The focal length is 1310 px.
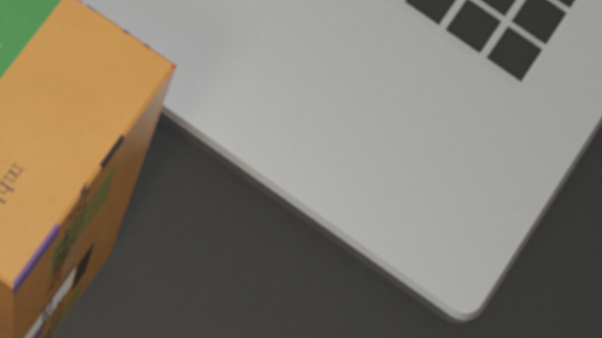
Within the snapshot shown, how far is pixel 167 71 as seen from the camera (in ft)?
0.928

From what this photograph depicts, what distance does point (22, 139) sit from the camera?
0.892 feet

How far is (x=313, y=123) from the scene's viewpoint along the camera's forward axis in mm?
493

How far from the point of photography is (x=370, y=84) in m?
0.502

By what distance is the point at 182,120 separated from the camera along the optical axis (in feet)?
1.584

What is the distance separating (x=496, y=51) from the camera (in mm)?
516

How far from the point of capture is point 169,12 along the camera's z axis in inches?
19.41

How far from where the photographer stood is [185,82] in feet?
1.597

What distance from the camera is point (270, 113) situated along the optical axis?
49.1 cm
